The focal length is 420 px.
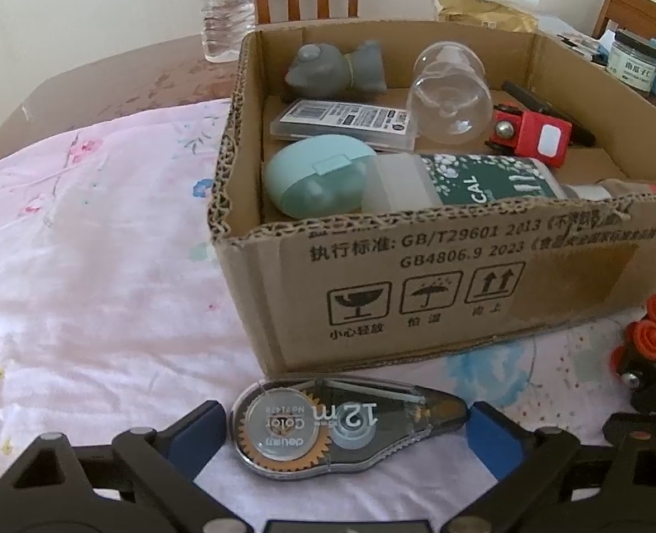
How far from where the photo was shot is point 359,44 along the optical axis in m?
0.294

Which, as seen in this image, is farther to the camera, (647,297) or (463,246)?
(647,297)

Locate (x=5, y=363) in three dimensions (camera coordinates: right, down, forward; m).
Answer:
(-0.167, 0.044, 0.162)

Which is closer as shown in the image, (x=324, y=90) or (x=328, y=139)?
(x=328, y=139)

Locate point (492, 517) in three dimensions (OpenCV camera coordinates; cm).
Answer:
(2.7, 4.2, 5.7)

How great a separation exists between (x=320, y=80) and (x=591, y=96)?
20.2cm

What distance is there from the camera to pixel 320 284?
0.121m

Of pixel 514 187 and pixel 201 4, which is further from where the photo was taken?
pixel 201 4

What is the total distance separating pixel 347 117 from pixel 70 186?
20.5cm

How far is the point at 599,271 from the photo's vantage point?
140 millimetres

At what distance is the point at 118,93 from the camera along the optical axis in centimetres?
39.7

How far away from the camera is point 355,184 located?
192 mm

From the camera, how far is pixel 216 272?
0.201m

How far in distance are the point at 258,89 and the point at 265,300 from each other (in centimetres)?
18.7

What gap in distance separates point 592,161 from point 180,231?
0.268 metres

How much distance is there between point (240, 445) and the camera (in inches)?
5.27

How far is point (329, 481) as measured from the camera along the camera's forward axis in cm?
13.2

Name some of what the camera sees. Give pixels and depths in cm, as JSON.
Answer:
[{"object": "box", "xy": [464, 291], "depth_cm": 13.5}, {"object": "cloth", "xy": [73, 280], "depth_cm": 19.9}, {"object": "tape dispenser", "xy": [347, 425], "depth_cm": 13.7}]
